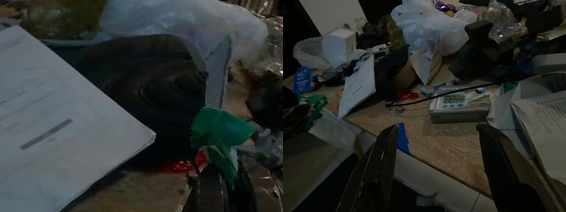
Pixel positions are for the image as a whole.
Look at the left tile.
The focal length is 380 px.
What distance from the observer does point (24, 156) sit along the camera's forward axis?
213mm

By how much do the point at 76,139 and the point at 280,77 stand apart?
26.9 centimetres

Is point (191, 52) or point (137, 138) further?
point (191, 52)

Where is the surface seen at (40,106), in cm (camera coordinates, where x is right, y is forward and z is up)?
(-6.0, 24.1, -0.1)

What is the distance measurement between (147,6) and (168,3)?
19 millimetres

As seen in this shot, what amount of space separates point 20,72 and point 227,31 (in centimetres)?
18.4

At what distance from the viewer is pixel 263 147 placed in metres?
0.292

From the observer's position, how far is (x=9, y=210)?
0.624 ft

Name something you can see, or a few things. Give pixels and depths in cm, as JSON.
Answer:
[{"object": "small green scrap", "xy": [218, 134], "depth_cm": 10.1}]

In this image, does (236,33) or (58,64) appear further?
(236,33)

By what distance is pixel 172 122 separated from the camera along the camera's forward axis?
0.246 m

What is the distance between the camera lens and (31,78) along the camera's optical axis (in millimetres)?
257

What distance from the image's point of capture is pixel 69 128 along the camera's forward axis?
230 millimetres

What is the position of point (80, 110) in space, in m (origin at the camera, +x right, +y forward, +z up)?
(-0.037, 0.241, -0.003)

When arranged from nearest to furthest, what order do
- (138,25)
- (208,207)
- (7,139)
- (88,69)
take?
1. (208,207)
2. (7,139)
3. (88,69)
4. (138,25)

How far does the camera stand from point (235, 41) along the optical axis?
351 mm

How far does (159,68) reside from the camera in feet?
0.895

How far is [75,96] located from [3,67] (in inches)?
2.07
